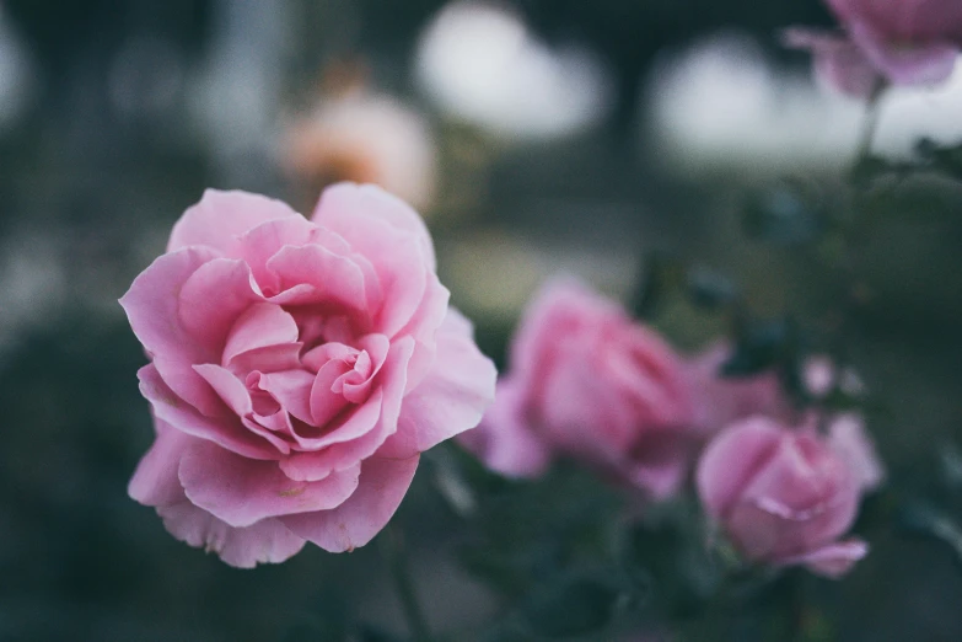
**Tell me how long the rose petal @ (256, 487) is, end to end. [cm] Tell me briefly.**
Lengthwise, the rose petal @ (256, 487) comes in at around 3.9 cm.

